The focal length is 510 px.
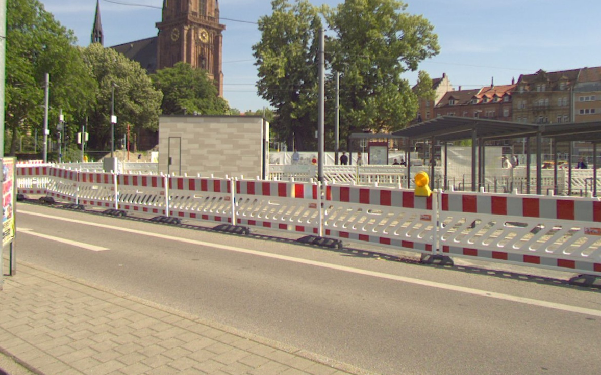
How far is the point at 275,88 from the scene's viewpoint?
2224 inches

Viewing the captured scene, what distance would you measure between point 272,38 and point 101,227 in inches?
2000

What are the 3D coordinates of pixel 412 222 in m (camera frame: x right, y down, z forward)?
(2.90, 0.88, 13.71)

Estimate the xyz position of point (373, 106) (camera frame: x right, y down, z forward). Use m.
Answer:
(7.51, -8.20, 53.00)

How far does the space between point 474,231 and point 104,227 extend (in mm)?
8449

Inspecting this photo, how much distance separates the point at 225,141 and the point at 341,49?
40.3 meters

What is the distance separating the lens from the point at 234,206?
17.6m

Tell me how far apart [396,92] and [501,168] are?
34.4 metres

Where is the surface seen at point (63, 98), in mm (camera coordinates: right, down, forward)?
(-28124, -10224, 57665)

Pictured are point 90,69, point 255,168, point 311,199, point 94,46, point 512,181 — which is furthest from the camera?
point 94,46

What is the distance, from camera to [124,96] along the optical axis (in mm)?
63683

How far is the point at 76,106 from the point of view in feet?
191

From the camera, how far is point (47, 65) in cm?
5405

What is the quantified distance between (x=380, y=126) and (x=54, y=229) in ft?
172

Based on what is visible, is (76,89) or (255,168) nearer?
(255,168)

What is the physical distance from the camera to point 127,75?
6560cm

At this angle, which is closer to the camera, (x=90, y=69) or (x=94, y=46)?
(x=90, y=69)

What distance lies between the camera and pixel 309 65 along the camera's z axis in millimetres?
57277

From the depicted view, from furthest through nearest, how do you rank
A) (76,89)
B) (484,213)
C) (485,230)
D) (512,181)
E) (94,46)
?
(94,46), (76,89), (512,181), (485,230), (484,213)

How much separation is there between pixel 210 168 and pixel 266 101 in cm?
4184

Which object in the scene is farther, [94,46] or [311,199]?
[94,46]

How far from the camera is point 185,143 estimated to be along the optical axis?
1755cm

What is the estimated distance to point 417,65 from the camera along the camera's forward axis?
187 feet
